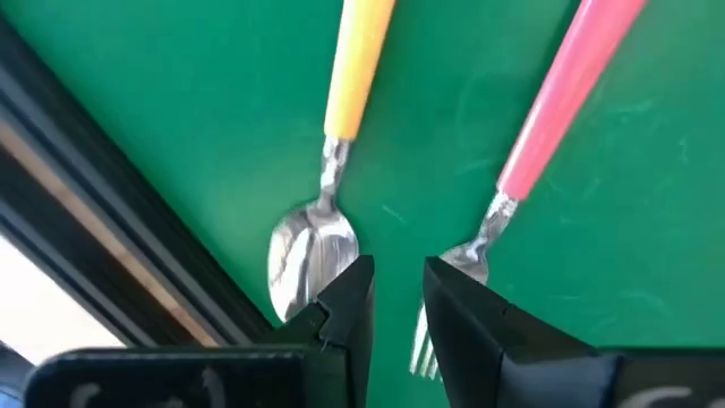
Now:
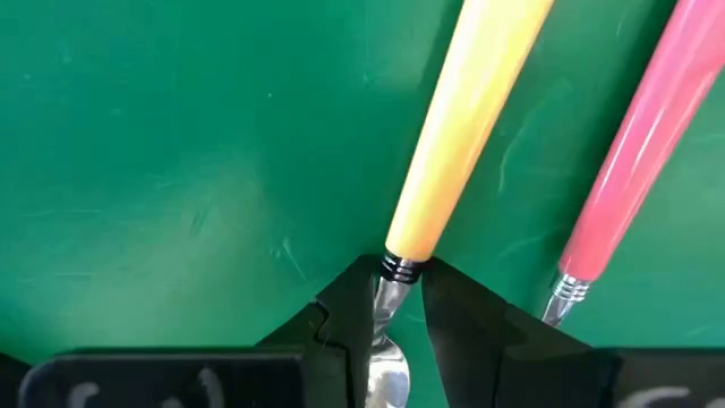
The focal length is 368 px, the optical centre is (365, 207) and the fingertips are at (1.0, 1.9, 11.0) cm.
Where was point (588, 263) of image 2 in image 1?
[517, 186]
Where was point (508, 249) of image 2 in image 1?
[464, 168]
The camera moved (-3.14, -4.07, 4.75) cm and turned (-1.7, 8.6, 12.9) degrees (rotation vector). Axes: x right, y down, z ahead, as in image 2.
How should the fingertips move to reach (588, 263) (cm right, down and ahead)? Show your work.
Match in image 1: (517, 186)
Lens distortion: small
With the camera's turn undone = (517, 186) rotated by (1.7, -8.6, -12.9) degrees = (447, 150)
Parallax in x = 447 - 588 = -141 px
Pixels from centre = 447 - 365 = 82 px
Depth = (focal length × move right - pixels from centre × move ahead) / parallax = (368 × (-3.14) - 82 × 4.75) / (-141) = (-1155.52 - 389.5) / (-141) = -1545.02 / (-141) = 11.0 cm
Right of the camera = (x - centre x) × depth / focal length = (588 - 365) × 11.0 / 368 = 6.7 cm
Down from the camera = (y - centre y) × depth / focal length = (263 - 207) × 11.0 / 368 = 1.7 cm
From the fingertips = (right, down, depth) - fingertips = (6.7, 1.7, 11.0) - (1.0, 1.9, 11.0) = (5.7, -0.2, 0.0) cm
Is that point where the fingertips would close? no
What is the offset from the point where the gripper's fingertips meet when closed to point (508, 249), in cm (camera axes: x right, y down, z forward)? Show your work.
Match in image 1: (464, 168)
Lens distortion: small
With the camera's turn undone = (464, 168) rotated by (1.7, -8.6, -12.9) degrees = (395, 144)
Parallax in x = 395 - 508 = -113 px
Pixels from centre = 395 - 365 = 30 px
Depth = (focal length × move right - pixels from centre × move ahead) / parallax = (368 × (-3.14) - 30 × 4.75) / (-113) = (-1155.52 - 142.5) / (-113) = -1298.02 / (-113) = 11.5 cm
Right of the camera = (x - centre x) × depth / focal length = (508 - 365) × 11.5 / 368 = 4.5 cm
Down from the camera = (y - centre y) × depth / focal length = (249 - 207) × 11.5 / 368 = 1.3 cm
From the fingertips = (right, down, depth) - fingertips = (4.5, 1.3, 11.5) - (1.0, 1.9, 11.0) = (3.5, -0.6, 0.5) cm
Is that point where the fingertips would close? maybe
